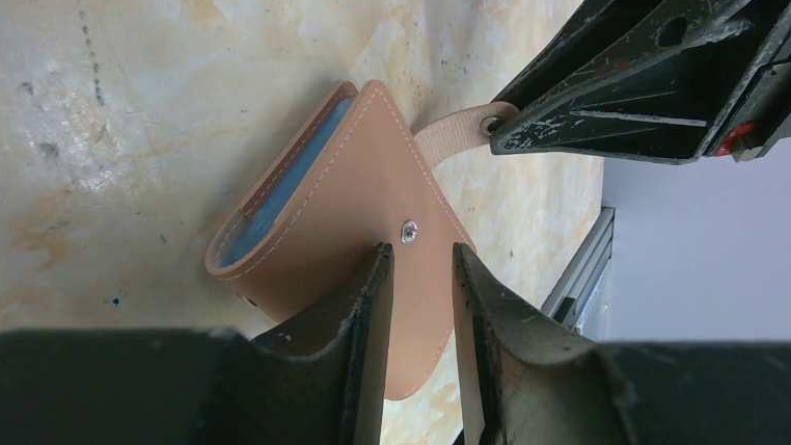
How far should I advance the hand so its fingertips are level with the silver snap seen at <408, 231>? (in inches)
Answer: about 0.5 inches
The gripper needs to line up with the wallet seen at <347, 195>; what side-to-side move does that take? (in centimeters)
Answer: left by 2.2 centimeters
